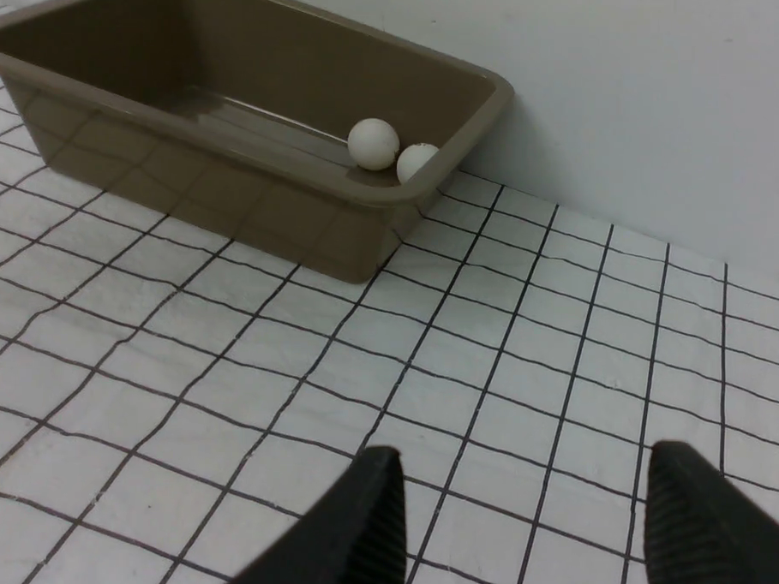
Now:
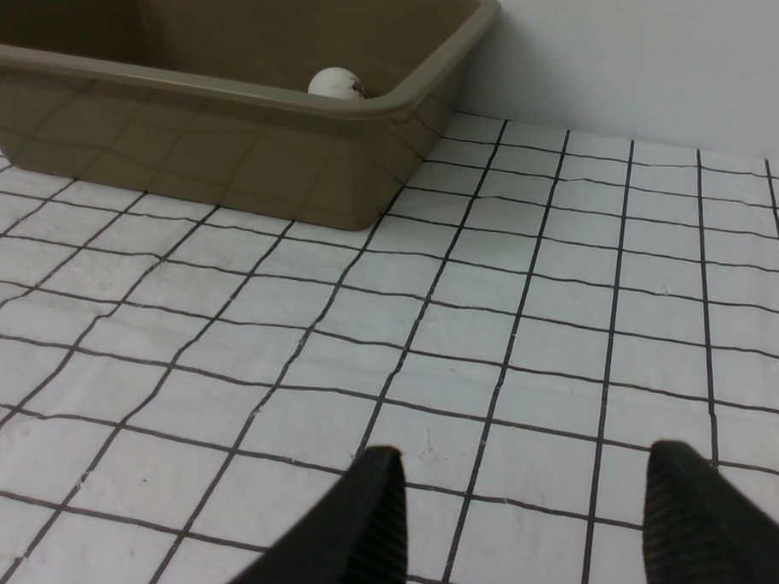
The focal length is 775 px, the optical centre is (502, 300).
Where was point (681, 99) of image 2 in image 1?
[661, 198]
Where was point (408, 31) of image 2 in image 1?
[427, 94]
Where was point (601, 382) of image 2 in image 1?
[545, 467]
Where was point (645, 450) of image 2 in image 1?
[572, 535]
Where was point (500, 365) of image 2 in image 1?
[461, 437]
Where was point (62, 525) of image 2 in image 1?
[77, 538]
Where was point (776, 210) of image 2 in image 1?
[725, 317]
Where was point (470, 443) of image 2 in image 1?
[426, 509]
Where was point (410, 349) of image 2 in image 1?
[387, 411]
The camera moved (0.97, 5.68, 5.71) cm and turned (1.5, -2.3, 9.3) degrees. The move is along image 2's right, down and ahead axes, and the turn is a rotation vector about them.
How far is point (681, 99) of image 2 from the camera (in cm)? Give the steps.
In image 1: (661, 198)
Lens distortion: small
Corrected for the turn = (661, 198) rotated by (-1.5, 2.3, -9.3) degrees = (676, 191)
Parallax in y = 191 − 99 = 92 px
Pixels from centre = 191 − 300 = -109 px
Depth = (focal length × move down − pixels from centre × move ahead) ÷ parallax = (775 × 5.68 − (-109) × 5.71) ÷ 92 = (4402 − (-622.39)) ÷ 92 = 5024.39 ÷ 92 = 54.6 cm
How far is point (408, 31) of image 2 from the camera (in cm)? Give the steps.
In image 1: (427, 94)
Lens distortion: small
Corrected for the turn = (427, 94) rotated by (-1.5, 2.3, -9.3) degrees = (428, 128)
Parallax in y = 128 − 31 = 97 px
Pixels from centre = 128 − 300 = -172 px
Depth = (focal length × move down − pixels from centre × move ahead) ÷ parallax = (775 × 5.68 − (-172) × 5.71) ÷ 97 = (4402 − (-982.12)) ÷ 97 = 5384.12 ÷ 97 = 55.5 cm
